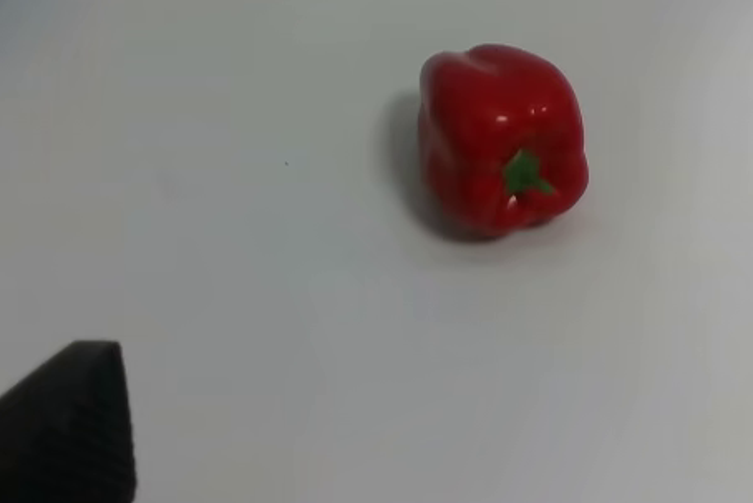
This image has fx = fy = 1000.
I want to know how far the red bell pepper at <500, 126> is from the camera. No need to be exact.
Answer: 0.43 m
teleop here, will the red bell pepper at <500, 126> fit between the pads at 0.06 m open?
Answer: No
